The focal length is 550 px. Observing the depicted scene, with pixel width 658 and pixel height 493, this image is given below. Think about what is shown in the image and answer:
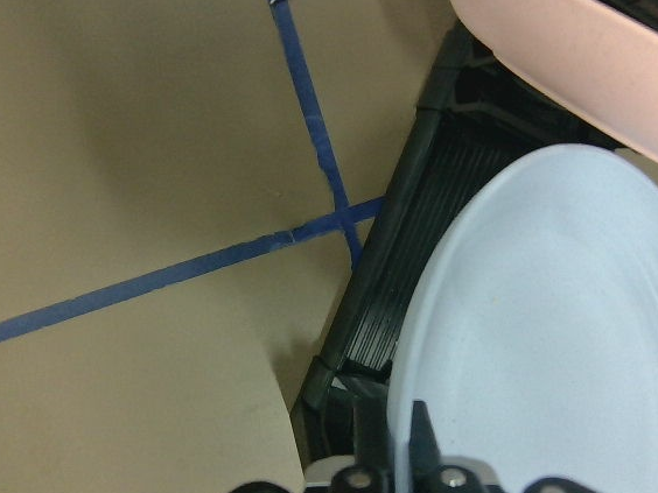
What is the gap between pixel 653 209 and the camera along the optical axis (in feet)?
0.661

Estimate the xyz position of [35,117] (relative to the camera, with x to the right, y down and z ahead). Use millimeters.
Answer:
(-144, -64, 273)

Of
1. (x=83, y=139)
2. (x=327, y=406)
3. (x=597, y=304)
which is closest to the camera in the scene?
(x=597, y=304)

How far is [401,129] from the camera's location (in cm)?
30.4

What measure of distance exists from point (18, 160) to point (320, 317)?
0.176 m

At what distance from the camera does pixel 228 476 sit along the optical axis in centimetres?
32.9

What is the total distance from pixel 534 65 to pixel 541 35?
0.043 feet

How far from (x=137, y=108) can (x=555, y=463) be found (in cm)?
24.8

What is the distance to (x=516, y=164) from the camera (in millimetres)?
174

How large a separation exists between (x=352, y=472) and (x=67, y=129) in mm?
238

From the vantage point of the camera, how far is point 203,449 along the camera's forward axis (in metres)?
0.322

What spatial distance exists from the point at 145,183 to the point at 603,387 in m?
0.235

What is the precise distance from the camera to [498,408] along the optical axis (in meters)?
0.189

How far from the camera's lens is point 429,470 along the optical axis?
0.368 feet

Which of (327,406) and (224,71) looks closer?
(224,71)

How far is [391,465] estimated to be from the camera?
0.120 meters

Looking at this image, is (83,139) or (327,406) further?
(327,406)

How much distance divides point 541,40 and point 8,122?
24.6 cm

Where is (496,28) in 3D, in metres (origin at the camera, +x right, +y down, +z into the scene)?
(0.059, -0.077, 0.188)

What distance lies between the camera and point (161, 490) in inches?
12.74

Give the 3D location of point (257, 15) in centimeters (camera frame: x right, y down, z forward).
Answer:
(-3.7, -11.8, 27.9)

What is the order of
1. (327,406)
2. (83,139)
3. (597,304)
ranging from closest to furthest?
(597,304) < (83,139) < (327,406)
